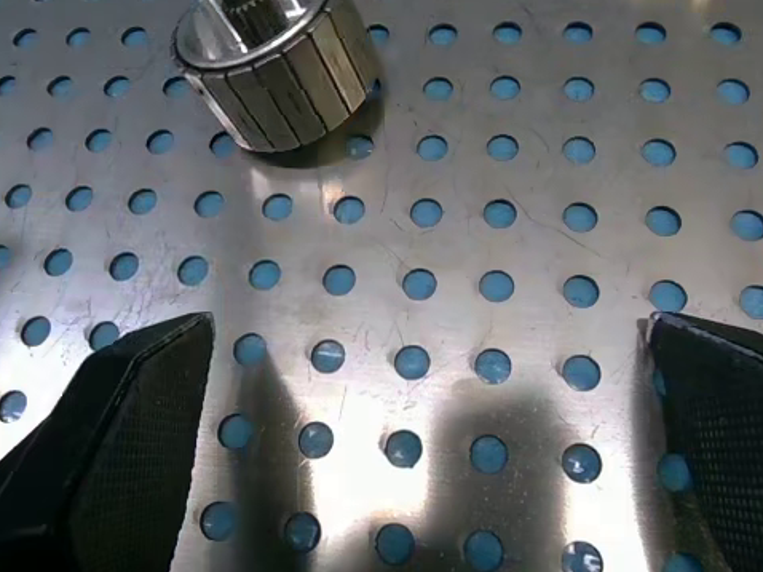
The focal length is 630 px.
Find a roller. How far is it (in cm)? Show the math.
Position in the image: (276, 47)
Edges: (208, 104), (351, 0)
Size in the image = √((351 - 208)² + (104 - 0)²) = 177 px
True size ≈ 3.5 cm
Depth = focal length × true size / size in the image = 630 × 3.5 / 177 = 12.5 cm
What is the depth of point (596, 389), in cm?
10.6
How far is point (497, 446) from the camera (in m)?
0.10
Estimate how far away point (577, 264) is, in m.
0.12
